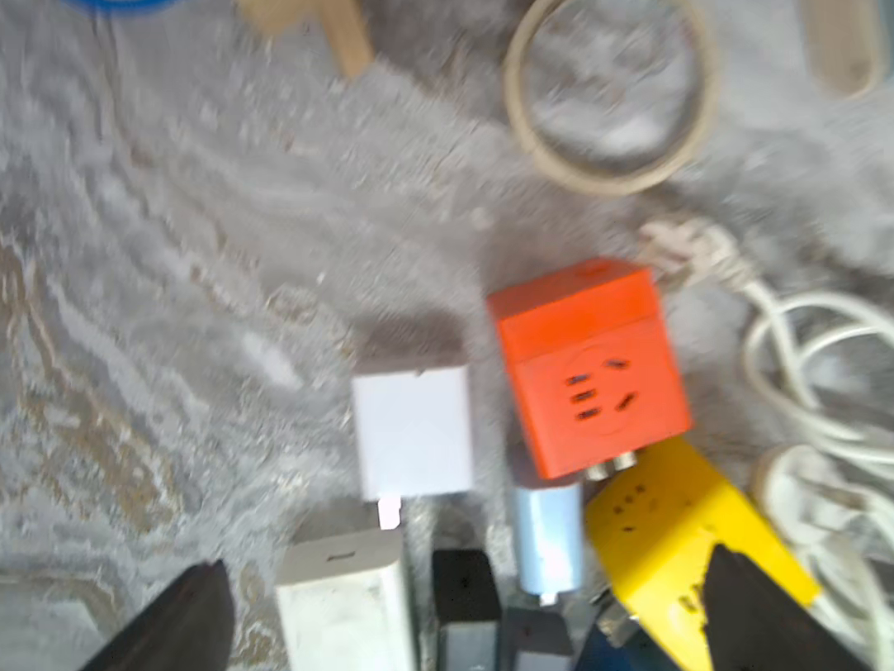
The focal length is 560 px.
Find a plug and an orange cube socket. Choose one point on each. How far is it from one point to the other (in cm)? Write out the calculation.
Plug: at (345, 616), depth ~ 23.4 cm
Orange cube socket: at (588, 354), depth ~ 20.0 cm
Offset across the image ~ 14.4 cm
Depth offset = 23.4 - 20.0 = 3.4 cm
Total distance = sqrt(offset across the image**2 + depth offset**2) = sqrt(14.4**2 + 3.4**2) = 14.8 cm
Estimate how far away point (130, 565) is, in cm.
25.8
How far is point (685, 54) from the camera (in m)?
0.249
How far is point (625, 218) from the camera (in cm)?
25.6
